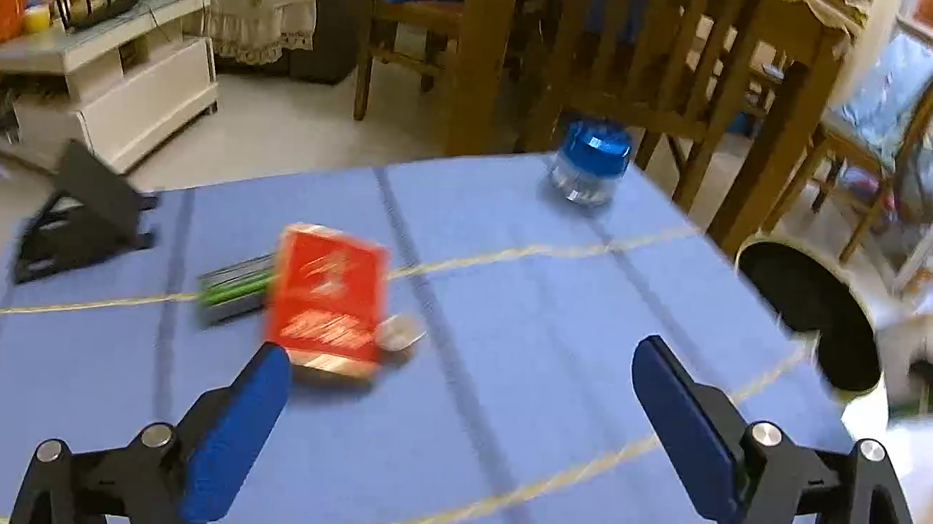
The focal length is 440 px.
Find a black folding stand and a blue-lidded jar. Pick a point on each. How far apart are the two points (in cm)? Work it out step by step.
Black folding stand: pixel (84, 232), depth: about 24.2 cm
Blue-lidded jar: pixel (592, 159), depth: about 34.6 cm
Gap across the image: about 40.3 cm
Depth gap = 34.6 - 24.2 = 10.4 cm
Straight-line distance = sqrt(gap across the image^2 + depth gap^2) = sqrt(40.3^2 + 10.4^2) = 41.6 cm
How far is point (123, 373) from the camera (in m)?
0.18
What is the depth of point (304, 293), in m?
0.22
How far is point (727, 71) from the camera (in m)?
0.68
